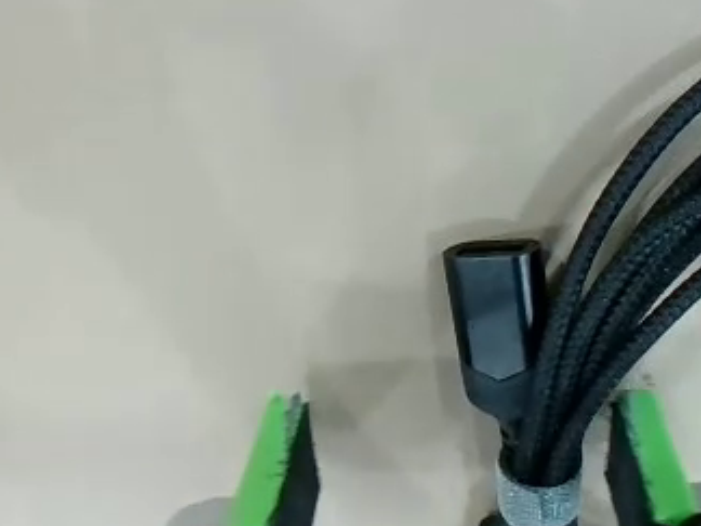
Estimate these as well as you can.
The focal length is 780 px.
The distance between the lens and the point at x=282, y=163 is 0.141 metres.
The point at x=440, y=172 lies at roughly 0.138 metres from the camera.
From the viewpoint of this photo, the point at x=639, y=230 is 0.128 metres away.
